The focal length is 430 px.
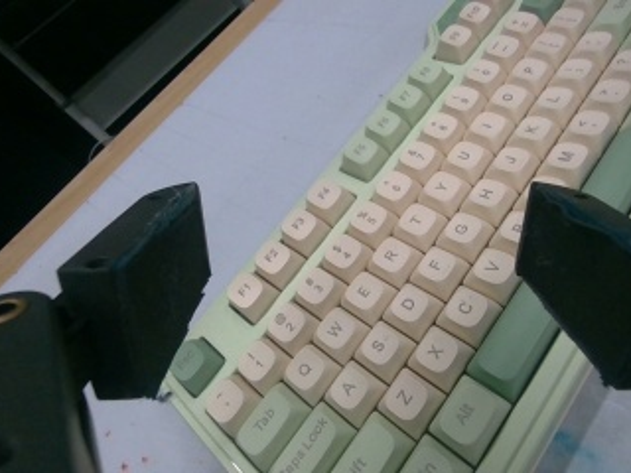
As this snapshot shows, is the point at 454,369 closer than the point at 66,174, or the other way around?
the point at 454,369

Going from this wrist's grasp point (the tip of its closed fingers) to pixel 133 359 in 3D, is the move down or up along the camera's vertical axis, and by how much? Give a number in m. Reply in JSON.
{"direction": "down", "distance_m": 0.026}

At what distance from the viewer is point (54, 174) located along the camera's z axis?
1539mm

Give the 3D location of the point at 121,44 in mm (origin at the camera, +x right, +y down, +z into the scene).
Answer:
(-659, -655, 1494)

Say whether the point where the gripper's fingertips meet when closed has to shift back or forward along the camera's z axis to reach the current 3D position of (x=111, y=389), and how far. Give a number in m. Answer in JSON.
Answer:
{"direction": "back", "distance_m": 0.031}

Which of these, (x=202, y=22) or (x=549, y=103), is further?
(x=202, y=22)

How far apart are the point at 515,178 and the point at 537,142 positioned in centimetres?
2.0

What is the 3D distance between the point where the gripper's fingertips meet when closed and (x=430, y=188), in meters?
0.087

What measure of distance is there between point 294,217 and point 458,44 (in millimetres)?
127

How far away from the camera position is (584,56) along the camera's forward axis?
18.9cm

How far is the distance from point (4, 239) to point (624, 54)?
184.1 centimetres

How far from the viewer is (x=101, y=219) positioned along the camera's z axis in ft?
1.148

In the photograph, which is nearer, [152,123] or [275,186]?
[275,186]

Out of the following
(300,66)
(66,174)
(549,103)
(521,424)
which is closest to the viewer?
(521,424)

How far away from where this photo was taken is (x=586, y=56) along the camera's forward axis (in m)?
0.189

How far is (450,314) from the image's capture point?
151 millimetres

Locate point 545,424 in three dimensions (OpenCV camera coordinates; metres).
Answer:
(0.073, 0.060, 0.130)

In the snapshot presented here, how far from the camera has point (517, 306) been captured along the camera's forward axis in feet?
0.474

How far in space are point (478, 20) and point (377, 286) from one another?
15.8cm

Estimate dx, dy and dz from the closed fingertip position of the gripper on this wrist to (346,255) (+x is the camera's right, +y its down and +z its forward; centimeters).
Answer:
(0.2, 1.2, 7.4)

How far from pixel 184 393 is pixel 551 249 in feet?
0.517

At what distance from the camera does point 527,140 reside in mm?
177

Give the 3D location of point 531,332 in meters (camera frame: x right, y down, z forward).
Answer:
(0.072, 0.032, 0.138)

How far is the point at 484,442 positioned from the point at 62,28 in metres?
1.648

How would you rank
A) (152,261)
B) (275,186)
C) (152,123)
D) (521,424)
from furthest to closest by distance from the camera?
(152,123) > (275,186) > (521,424) > (152,261)

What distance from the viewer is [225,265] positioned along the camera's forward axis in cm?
26.1

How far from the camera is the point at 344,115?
291 mm
